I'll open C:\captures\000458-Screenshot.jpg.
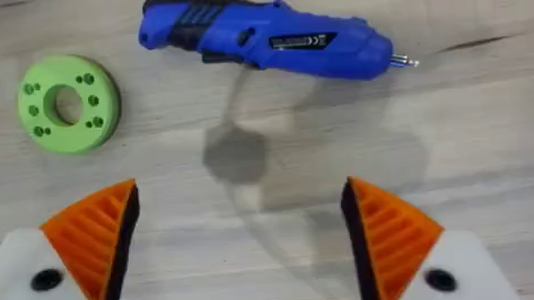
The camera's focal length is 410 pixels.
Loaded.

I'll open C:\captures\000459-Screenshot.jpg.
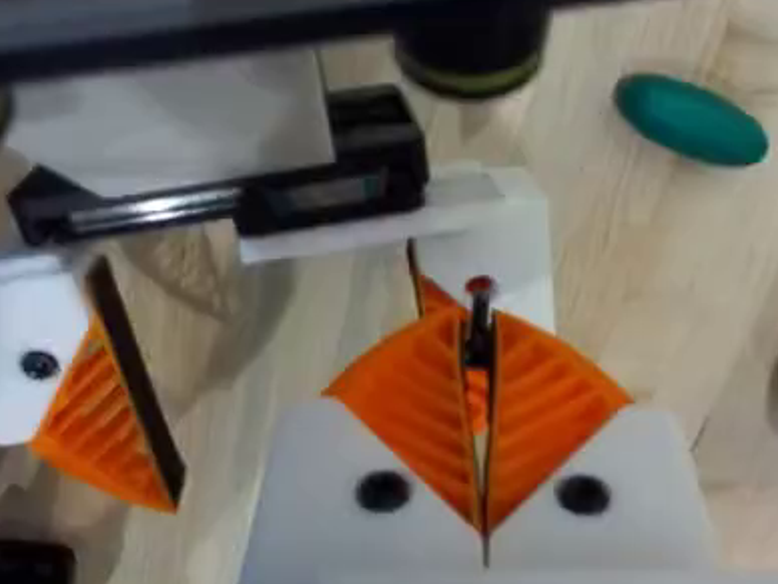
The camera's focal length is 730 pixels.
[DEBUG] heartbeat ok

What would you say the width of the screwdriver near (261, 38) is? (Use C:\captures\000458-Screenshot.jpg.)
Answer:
52 millimeters
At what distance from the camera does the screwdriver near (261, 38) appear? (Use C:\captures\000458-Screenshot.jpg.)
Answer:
321 millimeters
